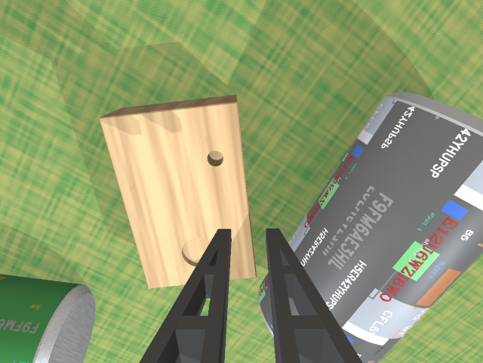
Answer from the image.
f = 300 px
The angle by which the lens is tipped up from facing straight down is 22°.
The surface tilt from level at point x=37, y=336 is 57°.
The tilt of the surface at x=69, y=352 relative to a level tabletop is 90°.
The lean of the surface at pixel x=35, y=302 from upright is 4°.
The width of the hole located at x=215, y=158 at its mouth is 0.3 inches.
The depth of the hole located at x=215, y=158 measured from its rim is 0.4 inches.
